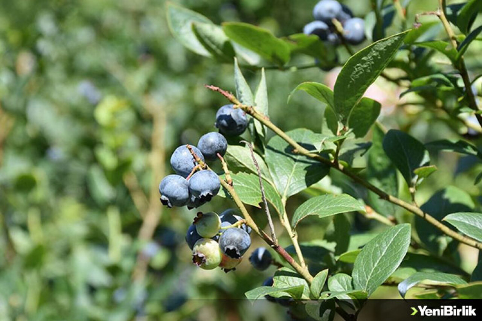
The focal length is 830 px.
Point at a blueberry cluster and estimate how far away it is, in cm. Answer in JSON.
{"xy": [189, 158], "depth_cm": 34.8}
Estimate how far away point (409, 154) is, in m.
0.415
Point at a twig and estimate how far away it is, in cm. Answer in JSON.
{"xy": [264, 235], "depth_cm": 33.2}
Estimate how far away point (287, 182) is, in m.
0.377
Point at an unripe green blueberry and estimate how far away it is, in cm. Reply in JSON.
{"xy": [206, 254], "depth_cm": 34.1}
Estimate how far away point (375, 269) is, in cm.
34.3
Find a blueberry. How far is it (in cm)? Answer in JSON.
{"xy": [231, 120], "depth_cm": 37.7}
